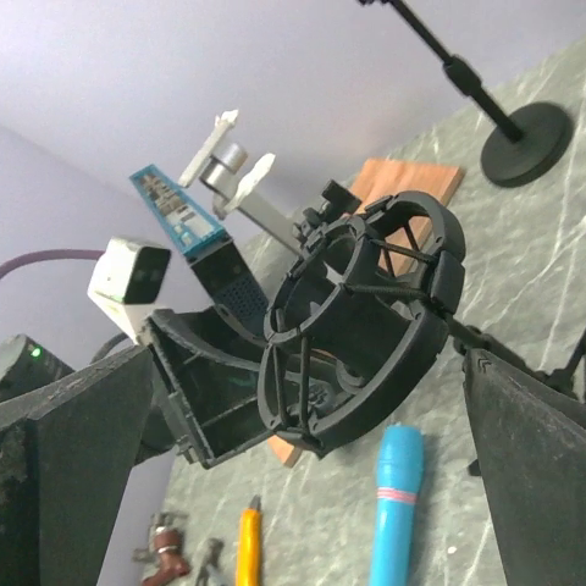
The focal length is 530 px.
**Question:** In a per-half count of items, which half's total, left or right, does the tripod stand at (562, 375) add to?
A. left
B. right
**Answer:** B

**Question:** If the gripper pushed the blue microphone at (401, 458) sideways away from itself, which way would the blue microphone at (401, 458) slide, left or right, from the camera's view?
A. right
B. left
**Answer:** A

